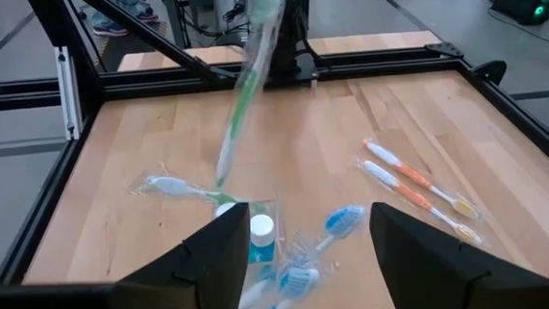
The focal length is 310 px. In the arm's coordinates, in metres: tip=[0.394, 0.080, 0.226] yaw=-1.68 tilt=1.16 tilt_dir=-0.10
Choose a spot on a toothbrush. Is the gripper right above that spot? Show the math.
Toothbrush: pixel (462, 207)
Going straight down, the gripper lands at: (310, 288)
Error right in the image ~ 0.212 m
Error up in the image ~ 0.182 m
Image right, in the arm's axes = (cos(yaw), sin(yaw)) = (cos(-1.68), sin(-1.68)) = (-0.109, -0.994)
Image up, in the arm's axes = (-sin(yaw), cos(yaw)) = (0.994, -0.109)
Move = error right * image right + error up * image up = 0.212 * (-0.109, -0.994) + 0.182 * (0.994, -0.109) = (0.158, -0.231) m
New position = tip + move = (0.394, 0.080) + (0.158, -0.231) = (0.552, -0.151) m
Length of the move = sqrt(0.158**2 + (-0.231)**2) = 0.280 m
Lined up (within 0.02 m)? 0.280 >= 0.02, so no
